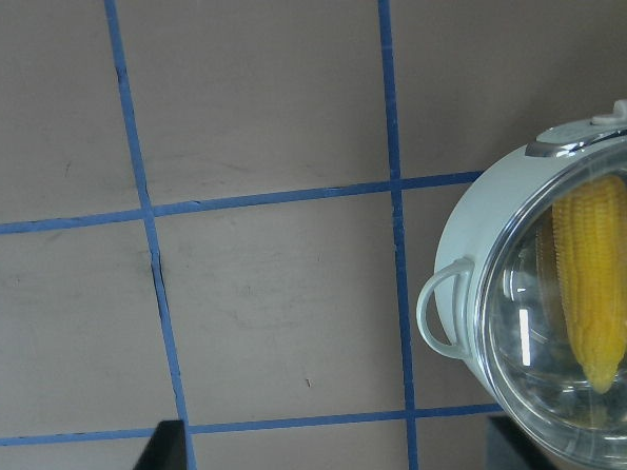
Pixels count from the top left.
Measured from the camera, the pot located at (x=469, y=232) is 14.7 in away.
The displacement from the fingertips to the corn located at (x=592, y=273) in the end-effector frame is 8.5 in right, 0.8 in up and 8.4 in forward.
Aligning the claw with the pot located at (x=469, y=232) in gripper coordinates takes 4.8 in right and 2.0 in up.
